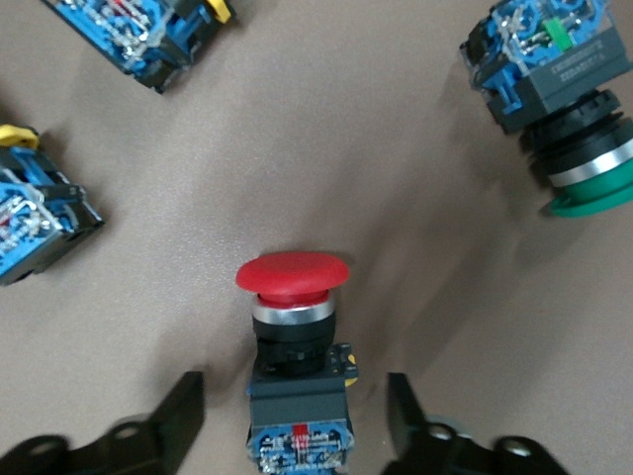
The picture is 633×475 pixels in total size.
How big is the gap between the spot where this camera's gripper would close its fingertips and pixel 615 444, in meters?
0.142

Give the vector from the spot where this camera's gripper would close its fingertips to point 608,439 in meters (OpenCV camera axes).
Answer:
(0.136, 0.024, 0.002)

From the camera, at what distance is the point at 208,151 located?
0.144 meters

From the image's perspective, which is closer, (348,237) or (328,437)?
(328,437)

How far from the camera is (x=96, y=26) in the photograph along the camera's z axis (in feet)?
0.376

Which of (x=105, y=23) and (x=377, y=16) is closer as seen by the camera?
(x=105, y=23)

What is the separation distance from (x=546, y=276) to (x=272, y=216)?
4.53 inches

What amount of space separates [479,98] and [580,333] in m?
0.107

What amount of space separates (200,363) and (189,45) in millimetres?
118

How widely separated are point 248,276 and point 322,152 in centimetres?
5.6

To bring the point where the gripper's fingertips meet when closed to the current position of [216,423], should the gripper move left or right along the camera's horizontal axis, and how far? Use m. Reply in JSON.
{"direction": "left", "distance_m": 0.032}

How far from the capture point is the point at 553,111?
0.127 m

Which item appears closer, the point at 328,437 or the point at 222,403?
the point at 328,437

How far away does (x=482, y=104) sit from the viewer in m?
0.149

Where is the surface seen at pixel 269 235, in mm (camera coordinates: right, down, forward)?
(-19, -3, 149)

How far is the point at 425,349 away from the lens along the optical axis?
0.516 feet

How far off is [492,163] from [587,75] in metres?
0.041

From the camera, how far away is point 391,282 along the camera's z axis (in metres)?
0.154

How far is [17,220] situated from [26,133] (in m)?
0.031

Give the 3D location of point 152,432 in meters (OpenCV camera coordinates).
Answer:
(-0.050, 0.057, 0.114)

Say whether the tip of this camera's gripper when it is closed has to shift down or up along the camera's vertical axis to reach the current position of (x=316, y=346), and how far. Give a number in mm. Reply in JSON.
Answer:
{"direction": "up", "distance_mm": 27}

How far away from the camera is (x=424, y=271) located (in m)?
0.154

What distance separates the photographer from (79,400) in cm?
15.0

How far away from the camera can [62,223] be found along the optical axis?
0.122 metres

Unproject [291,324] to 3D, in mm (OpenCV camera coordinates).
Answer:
(-9, 26, 123)
